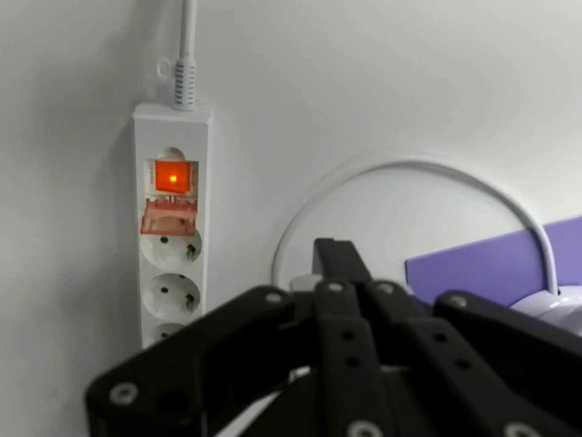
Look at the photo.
- What is the distance between the long white power strip @ (174, 261) and the switch @ (172, 177), measured point to point? In cm, please. Round it.
- Best guess: 6 centimeters.
- please estimate depth for the switch @ (172, 177)
In cm, please. Round it.
- 28 centimeters from the camera.
- What is the distance between pixel (377, 135) and pixel (48, 121), measured point to point? In cm, please. Round it.
- About 23 centimeters apart.
